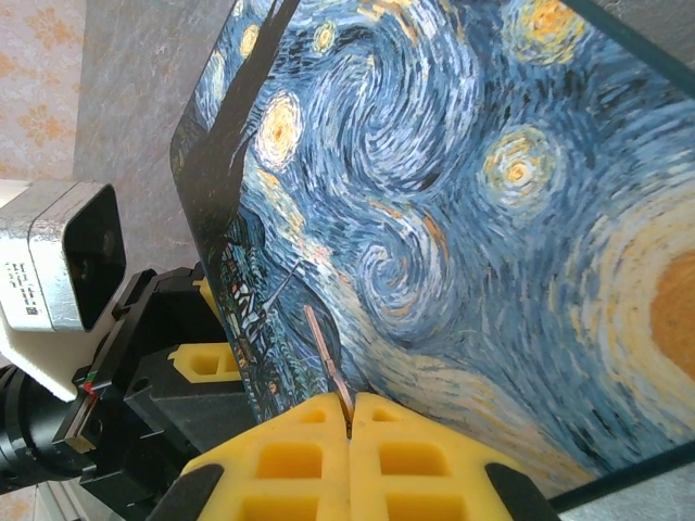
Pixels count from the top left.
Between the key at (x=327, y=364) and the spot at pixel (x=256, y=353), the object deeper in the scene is the spot at pixel (x=256, y=353).
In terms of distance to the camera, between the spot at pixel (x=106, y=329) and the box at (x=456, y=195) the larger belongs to the spot at pixel (x=106, y=329).
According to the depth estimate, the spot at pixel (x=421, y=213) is 9.0 cm from the camera.
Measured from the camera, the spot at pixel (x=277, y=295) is 12.3 cm away.
